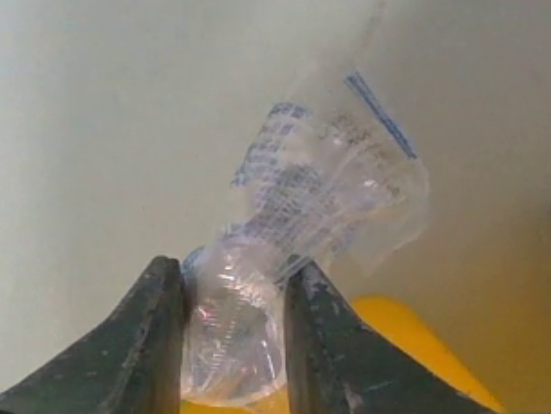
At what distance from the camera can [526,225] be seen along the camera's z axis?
1.125 feet

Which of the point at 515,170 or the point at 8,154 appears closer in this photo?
the point at 8,154

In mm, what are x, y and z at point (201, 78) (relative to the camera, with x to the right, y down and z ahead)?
(-25, -43, 256)

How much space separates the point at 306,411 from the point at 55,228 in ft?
0.564

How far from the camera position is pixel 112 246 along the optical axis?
27.3cm

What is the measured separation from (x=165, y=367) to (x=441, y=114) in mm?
216

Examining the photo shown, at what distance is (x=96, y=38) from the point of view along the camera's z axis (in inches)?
9.35

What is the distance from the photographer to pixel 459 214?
0.326 meters

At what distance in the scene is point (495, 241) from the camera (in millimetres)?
340

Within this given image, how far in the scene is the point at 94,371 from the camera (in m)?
0.089

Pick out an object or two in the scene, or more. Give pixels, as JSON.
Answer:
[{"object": "clear packet", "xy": [318, 176]}]

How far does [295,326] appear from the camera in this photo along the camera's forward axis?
0.425 feet

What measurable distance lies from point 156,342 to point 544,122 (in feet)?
0.846

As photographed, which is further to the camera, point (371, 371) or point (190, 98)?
point (190, 98)

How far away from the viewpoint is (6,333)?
273mm

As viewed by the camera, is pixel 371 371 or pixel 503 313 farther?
pixel 503 313

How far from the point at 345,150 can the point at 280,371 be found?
4.5 cm

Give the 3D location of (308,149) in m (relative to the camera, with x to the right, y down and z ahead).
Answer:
(0.006, -0.012, 0.157)
